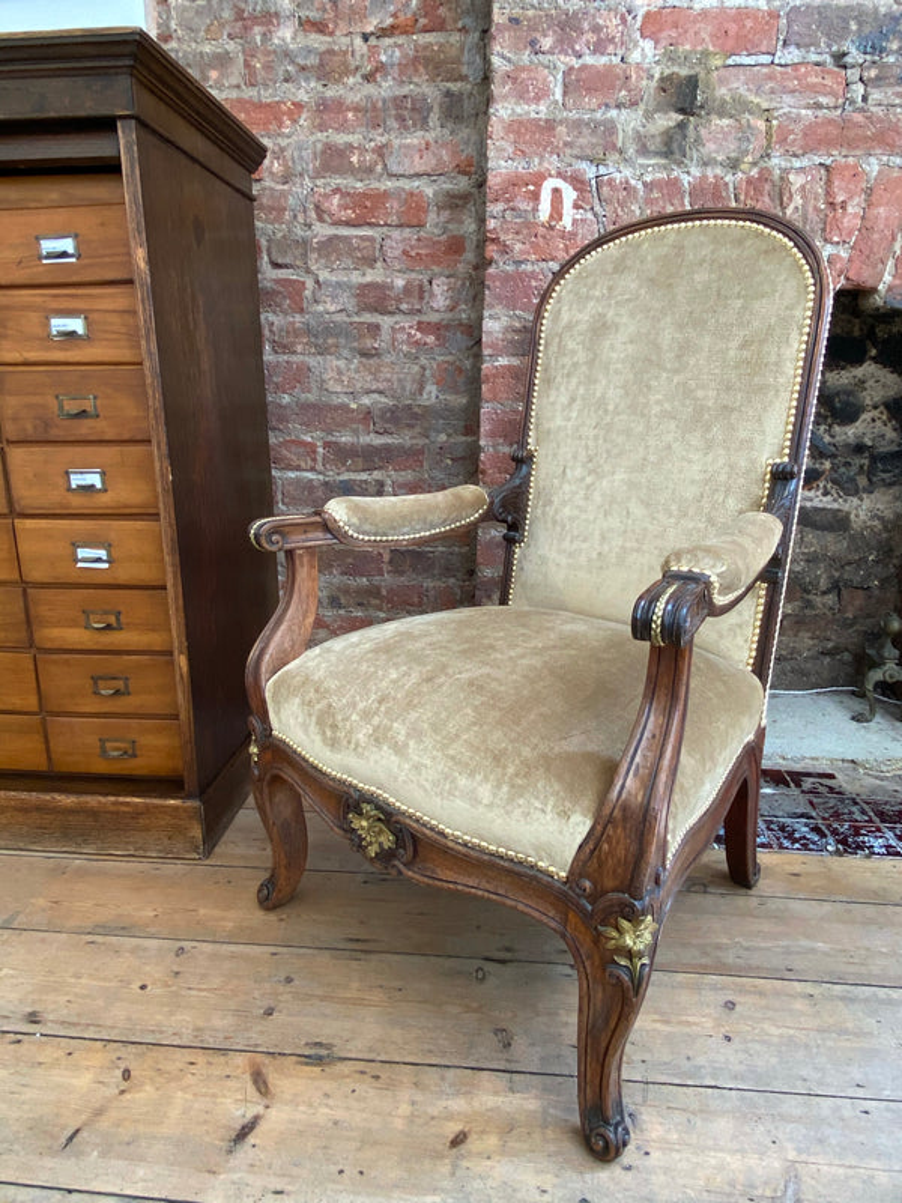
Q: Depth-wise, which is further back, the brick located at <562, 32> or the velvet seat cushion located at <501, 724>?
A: It's the brick.
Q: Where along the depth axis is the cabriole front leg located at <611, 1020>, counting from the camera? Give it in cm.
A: Around 110.4 centimetres.
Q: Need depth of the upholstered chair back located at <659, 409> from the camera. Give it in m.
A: 1.503 metres or so.
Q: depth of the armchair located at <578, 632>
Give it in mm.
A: 1401 millimetres or so.
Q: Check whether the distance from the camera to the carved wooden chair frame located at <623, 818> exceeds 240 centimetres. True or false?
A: False.
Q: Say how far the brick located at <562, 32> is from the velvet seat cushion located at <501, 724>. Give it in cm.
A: They're about 124.8 centimetres apart.
